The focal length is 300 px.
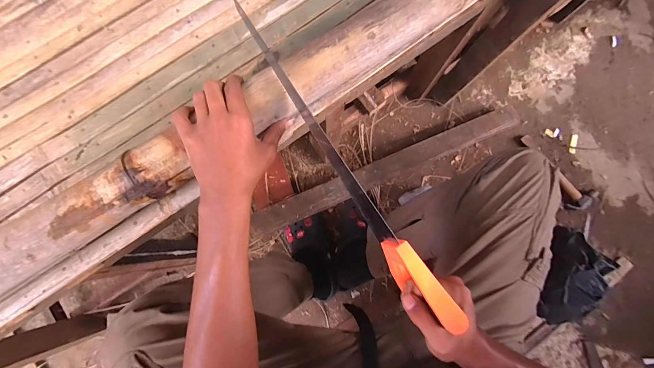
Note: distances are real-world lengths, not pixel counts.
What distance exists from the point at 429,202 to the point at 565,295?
0.420 m

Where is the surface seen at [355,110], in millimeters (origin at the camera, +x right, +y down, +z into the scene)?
(79, -200, 828)

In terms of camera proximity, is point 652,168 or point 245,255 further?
point 652,168

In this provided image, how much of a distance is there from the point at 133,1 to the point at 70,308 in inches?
30.08

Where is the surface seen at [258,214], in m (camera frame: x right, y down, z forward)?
(-0.169, 0.074, 0.741)

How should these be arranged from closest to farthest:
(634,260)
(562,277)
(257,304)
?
(257,304) < (562,277) < (634,260)

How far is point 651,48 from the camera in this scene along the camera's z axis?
926 mm

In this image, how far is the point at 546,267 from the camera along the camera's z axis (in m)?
0.503

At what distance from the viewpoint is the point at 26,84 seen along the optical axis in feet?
1.425

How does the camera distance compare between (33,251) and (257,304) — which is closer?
(33,251)

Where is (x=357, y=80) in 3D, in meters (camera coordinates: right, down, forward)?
(0.044, -0.148, 0.433)

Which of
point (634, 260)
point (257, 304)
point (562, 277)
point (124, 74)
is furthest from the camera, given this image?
point (634, 260)

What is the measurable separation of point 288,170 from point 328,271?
30.1 cm

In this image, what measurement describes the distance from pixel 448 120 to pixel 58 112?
2.854 feet

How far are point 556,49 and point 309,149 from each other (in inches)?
32.04

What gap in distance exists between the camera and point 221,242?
315 millimetres

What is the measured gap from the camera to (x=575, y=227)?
2.738ft

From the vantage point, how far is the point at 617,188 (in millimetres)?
860

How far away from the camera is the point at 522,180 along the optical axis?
0.526 m

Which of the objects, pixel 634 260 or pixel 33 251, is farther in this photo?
pixel 634 260

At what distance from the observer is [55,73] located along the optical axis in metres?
0.438

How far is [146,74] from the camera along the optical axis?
43.2 centimetres

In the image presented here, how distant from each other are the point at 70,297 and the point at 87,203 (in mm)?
666
